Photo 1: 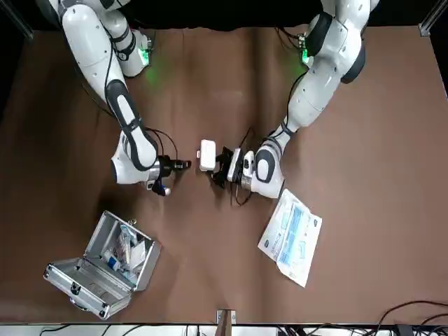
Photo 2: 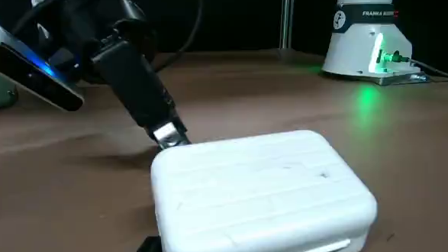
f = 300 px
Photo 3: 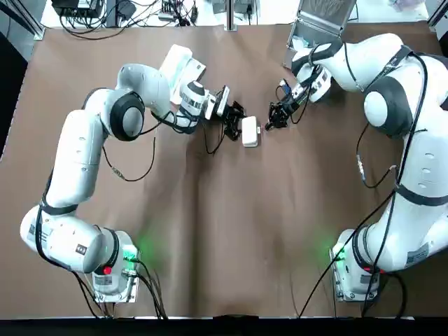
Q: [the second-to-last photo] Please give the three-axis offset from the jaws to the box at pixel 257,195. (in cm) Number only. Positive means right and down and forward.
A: (1.9, -3.2, -1.2)
